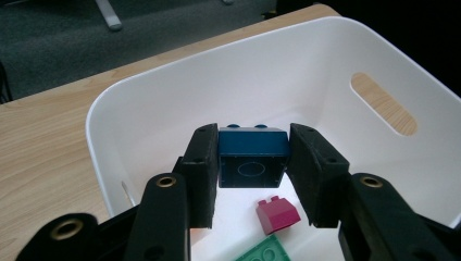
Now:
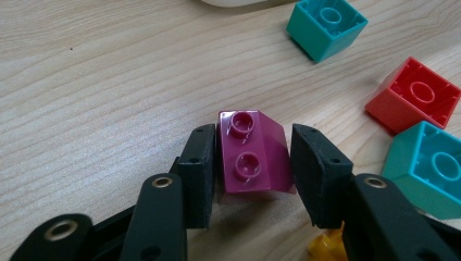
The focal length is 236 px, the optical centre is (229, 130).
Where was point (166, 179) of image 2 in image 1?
on the gripper
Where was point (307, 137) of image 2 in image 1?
on the gripper
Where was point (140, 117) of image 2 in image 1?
out of view
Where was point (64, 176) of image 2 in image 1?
out of view
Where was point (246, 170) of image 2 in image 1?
moved
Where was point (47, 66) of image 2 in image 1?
out of view
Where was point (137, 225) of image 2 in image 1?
on the gripper
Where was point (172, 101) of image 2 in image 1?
out of view
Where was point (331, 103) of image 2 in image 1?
out of view
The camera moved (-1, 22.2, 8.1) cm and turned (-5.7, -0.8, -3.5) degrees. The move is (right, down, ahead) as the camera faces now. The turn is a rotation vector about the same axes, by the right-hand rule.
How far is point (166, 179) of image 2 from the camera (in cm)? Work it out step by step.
Same point in image 1: it moves with the camera, so can't triangulate
Depth ≈ 6.9 cm
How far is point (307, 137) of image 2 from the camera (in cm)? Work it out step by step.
Same point in image 1: it moves with the camera, so can't triangulate
Depth ≈ 8.5 cm
